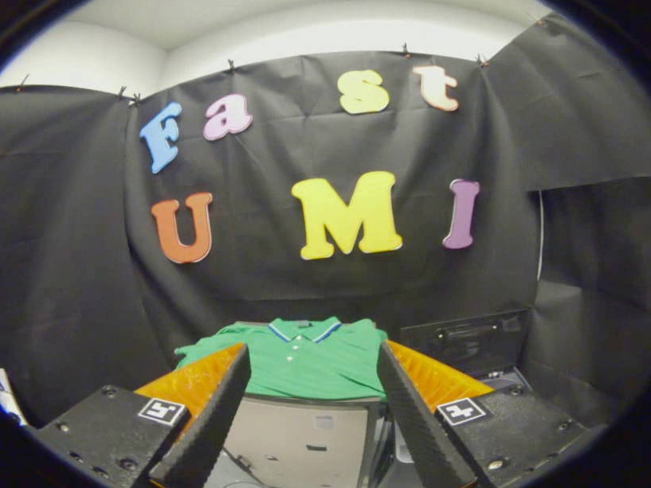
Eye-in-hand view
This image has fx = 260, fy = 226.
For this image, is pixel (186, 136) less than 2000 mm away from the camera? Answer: yep
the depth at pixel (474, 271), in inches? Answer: approx. 34.9 in
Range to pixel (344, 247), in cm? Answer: approx. 91.6 cm
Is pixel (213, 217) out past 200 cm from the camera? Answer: nope
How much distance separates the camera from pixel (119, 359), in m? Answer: approx. 0.675 m
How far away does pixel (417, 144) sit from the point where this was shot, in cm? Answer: approx. 82.7 cm
